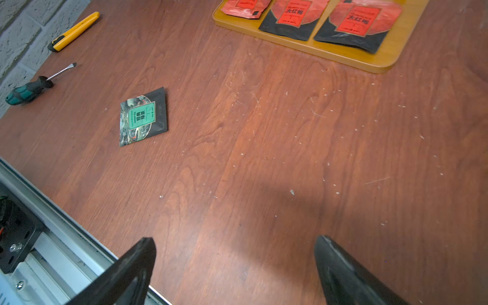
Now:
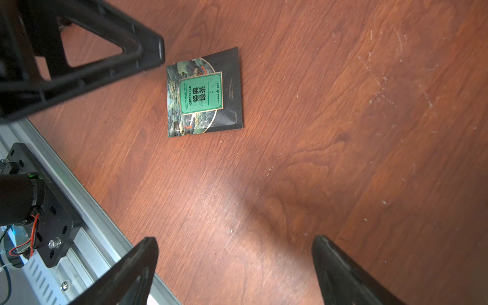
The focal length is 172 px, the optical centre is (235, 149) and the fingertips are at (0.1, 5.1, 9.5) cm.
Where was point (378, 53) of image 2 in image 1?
[234, 81]
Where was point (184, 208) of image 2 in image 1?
[129, 191]
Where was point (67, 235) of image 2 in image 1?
[28, 240]
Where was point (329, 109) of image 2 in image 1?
[213, 112]
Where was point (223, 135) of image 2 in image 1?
[156, 137]
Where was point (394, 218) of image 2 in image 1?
[247, 161]
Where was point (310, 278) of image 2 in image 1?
[207, 211]
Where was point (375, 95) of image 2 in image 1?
[234, 101]
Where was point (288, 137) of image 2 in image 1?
[193, 131]
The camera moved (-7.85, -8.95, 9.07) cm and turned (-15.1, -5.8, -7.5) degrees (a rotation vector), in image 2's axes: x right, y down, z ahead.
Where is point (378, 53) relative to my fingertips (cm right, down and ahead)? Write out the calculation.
Match in image 1: (234, 81)
Lens distortion: small
Corrected for the turn = (234, 81) rotated by (15.1, 5.8, 7.5) degrees = (266, 22)
Shift in x = 266 - 378 = -112 px
Pixels from centre = 266 - 235 = 31 px
Depth = (focal length × move right - pixels from centre × move ahead) / shift = (172 × (-7.85) - 31 × 9.07) / (-112) = (-1350.2 - 281.17) / (-112) = -1631.37 / (-112) = 14.6 cm
Right of the camera ≈ 12.2 cm
Down from the camera ≈ -7.6 cm
Offset = (right, down, depth) - fingertips = (12.2, -7.6, 14.6) - (0.1, 5.1, 9.5) = (12.1, -12.7, 5.1) cm
Between the fingers? no
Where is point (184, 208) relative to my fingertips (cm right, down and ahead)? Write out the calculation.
Match in image 1: (129, 191)
Lens distortion: small
Corrected for the turn = (129, 191) rotated by (15.1, 5.8, 7.5) degrees = (152, 132)
Shift in y = 132 - 208 = -76 px
Pixels from centre = 132 - 149 = -17 px
Depth = (focal length × move down - pixels from centre × move ahead) / shift = (172 × (-8.95) - (-17) × 9.07) / (-76) = (-1539.4 - (-154.19)) / (-76) = -1385.21 / (-76) = 18.2 cm
Right of the camera ≈ -5.4 cm
Down from the camera ≈ 5.8 cm
Offset = (right, down, depth) - fingertips = (-5.4, 5.8, 18.2) - (0.1, 5.1, 9.5) = (-5.5, 0.7, 8.7) cm
Between the fingers? no
